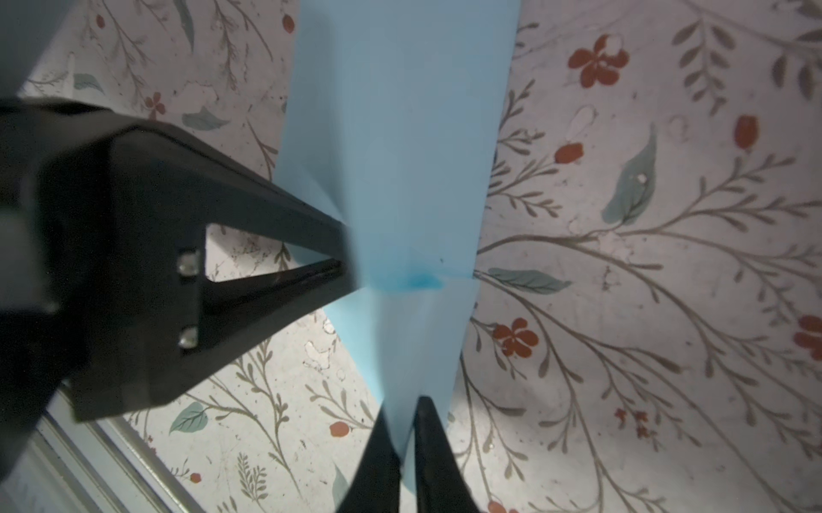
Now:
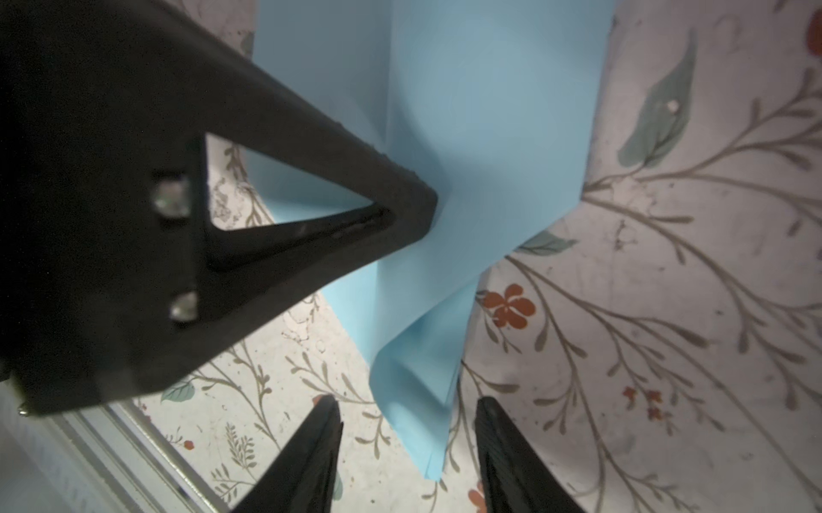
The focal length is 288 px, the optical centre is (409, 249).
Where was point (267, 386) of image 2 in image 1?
[285, 415]
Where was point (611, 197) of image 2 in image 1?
[597, 247]
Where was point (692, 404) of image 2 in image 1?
[673, 422]
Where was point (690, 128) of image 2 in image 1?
[656, 196]
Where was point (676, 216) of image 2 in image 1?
[650, 264]
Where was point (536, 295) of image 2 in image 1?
[539, 328]
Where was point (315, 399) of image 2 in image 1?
[332, 426]
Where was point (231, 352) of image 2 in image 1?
[249, 380]
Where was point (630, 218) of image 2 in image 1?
[613, 265]
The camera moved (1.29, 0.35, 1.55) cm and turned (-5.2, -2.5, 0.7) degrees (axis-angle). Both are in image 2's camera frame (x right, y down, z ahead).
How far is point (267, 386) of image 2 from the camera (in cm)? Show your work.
Match in image 1: (285, 415)
Lens distortion: small, but non-square pixels can throw off triangulation
Depth by eye ≈ 13.8 cm
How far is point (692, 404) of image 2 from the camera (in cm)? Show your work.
Match in image 1: (673, 422)
Lens distortion: small, but non-square pixels can throw off triangulation
Depth by eye ≈ 8.4 cm
